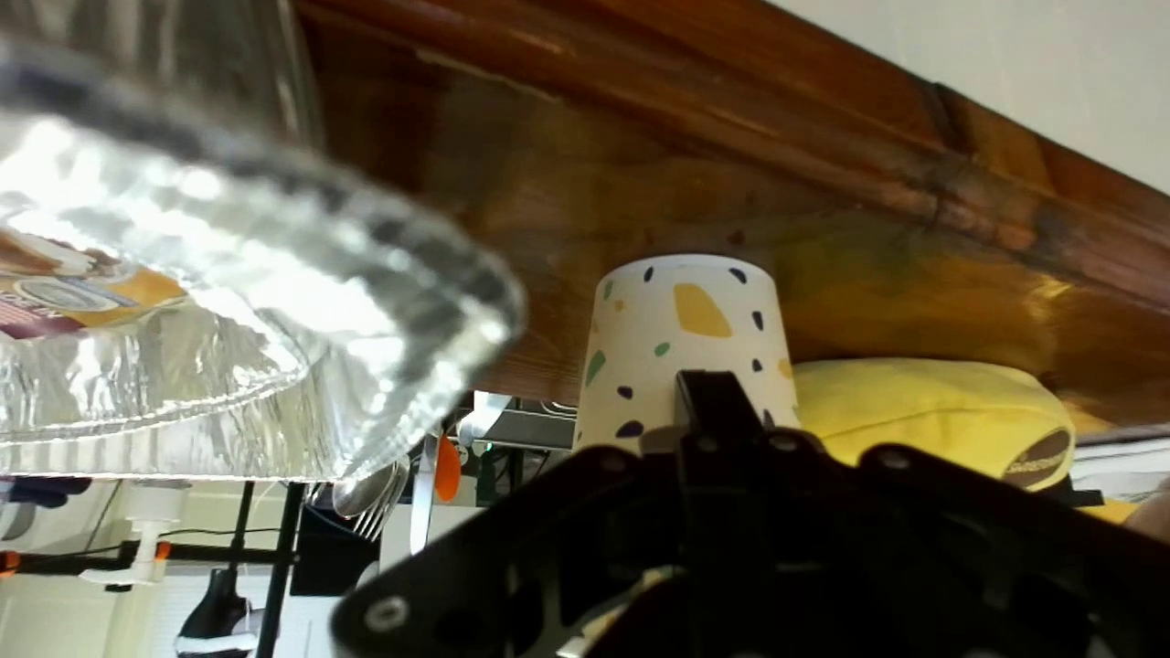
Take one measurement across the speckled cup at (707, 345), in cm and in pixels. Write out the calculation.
Actual size ≈ 6.0 cm
Edge pixels: (585, 363), (783, 334)
Size in the image = sqrt((783 - 585)^2 + (363 - 334)^2) = 200 px
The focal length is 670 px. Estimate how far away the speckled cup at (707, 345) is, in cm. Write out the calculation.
Distance from the camera = focal length * actual size / size in the image = 670 * 6.0 / 200 = 20.1 cm
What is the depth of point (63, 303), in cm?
20.8
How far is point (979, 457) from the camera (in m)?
0.260
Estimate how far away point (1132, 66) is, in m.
0.174
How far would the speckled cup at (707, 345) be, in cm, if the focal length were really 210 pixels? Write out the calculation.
Distance from the camera = focal length * actual size / size in the image = 210 * 6.0 / 200 = 6.3 cm
